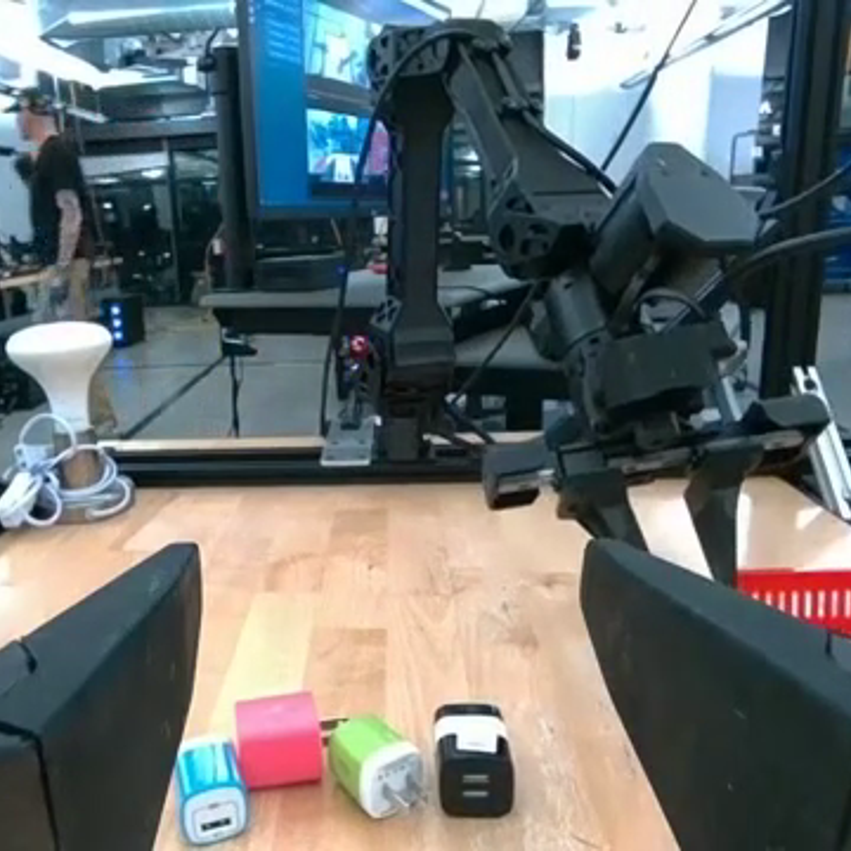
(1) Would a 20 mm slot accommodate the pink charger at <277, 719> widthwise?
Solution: No
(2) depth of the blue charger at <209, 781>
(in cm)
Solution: 34.0 cm
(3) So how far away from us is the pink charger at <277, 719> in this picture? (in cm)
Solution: 37.0 cm
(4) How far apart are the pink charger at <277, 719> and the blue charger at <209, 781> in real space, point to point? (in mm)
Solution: 45 mm
